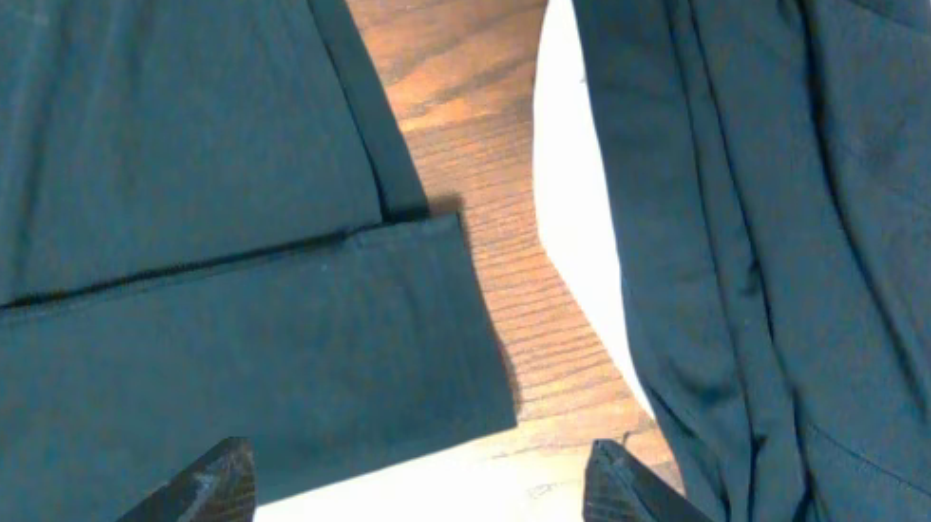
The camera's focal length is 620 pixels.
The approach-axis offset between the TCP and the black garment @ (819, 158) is 19 centimetres.
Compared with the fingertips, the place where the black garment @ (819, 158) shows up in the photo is higher.
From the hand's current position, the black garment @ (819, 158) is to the right.
